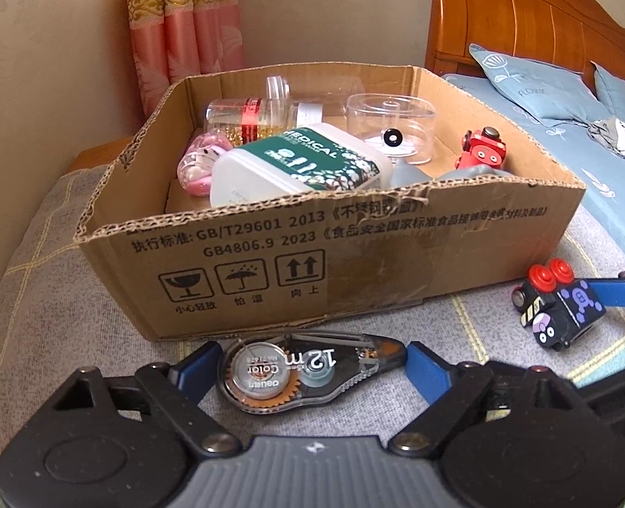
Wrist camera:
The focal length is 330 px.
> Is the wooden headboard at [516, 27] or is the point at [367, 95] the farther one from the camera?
the wooden headboard at [516, 27]
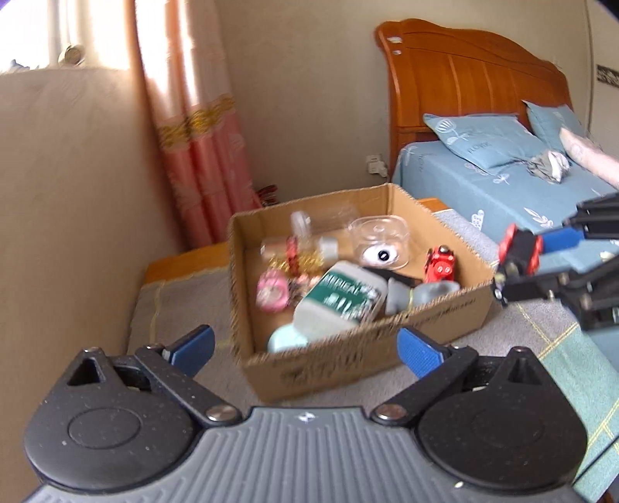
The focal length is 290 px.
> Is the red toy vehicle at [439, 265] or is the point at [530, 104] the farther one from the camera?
the point at [530, 104]
